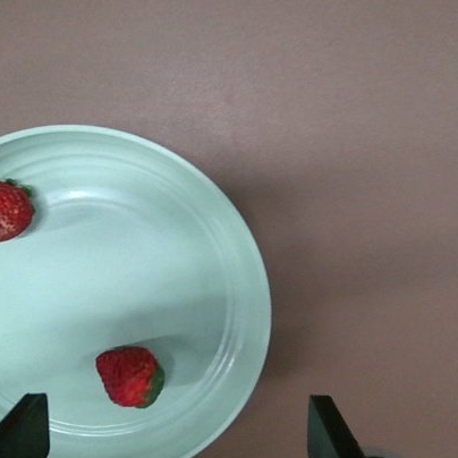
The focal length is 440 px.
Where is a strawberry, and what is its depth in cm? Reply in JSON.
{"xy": [132, 375], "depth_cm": 23.2}
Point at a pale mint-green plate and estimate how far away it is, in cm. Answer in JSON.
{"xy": [137, 253], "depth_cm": 23.8}
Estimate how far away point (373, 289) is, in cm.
25.5
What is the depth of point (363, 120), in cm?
23.8
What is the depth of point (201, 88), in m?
0.232
